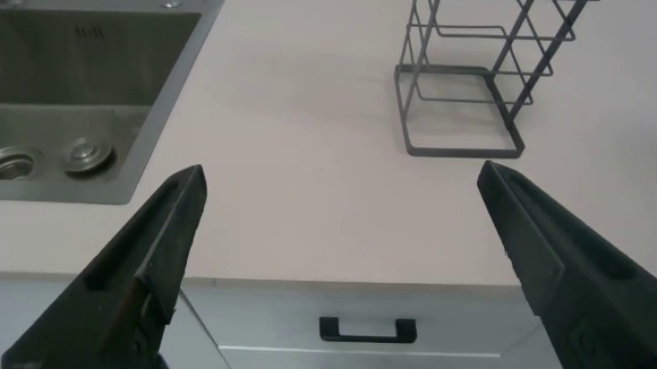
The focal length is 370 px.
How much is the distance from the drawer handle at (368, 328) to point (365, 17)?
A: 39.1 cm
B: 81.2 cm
A
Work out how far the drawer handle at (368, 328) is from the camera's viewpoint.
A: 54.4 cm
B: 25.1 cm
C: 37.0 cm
C
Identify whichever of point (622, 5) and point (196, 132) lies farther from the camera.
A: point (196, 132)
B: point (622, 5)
B
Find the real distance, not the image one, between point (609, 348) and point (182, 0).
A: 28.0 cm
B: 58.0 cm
B
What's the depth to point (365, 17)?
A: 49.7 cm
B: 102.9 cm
A
